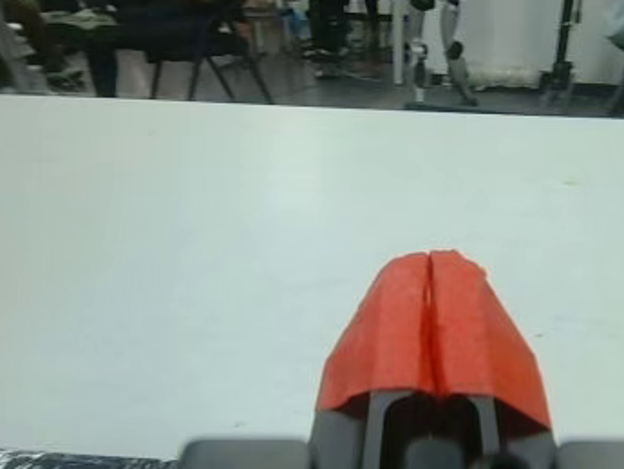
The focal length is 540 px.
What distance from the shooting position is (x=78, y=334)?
0.303 meters

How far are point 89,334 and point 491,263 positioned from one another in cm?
22.6

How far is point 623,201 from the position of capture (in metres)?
0.384

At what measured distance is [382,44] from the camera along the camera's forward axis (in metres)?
3.508

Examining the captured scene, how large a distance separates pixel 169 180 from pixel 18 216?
0.357 ft

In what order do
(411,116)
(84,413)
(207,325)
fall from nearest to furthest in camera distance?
(84,413)
(207,325)
(411,116)

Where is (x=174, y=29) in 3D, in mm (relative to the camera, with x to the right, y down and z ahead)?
(-540, -825, 2534)

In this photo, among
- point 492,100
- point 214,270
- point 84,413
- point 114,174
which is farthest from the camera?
point 492,100

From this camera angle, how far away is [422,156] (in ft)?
1.648

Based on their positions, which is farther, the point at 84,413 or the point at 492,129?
the point at 492,129

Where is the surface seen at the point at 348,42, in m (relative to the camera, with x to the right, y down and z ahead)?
(0.242, -1.175, 3.576)

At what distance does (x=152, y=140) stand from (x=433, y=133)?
0.917 ft

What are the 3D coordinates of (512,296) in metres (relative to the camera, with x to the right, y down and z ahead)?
(0.112, 0.033, 0.288)

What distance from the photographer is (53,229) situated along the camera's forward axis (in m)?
0.425

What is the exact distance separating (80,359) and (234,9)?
258.5cm

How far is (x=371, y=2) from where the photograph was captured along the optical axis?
3.433 metres

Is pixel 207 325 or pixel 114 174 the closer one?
pixel 207 325

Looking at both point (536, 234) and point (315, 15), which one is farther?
point (315, 15)

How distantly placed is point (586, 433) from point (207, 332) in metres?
0.192

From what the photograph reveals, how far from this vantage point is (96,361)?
279mm

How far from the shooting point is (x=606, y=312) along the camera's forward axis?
265 mm

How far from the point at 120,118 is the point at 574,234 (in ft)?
1.714

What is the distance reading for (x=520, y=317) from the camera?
0.269 m
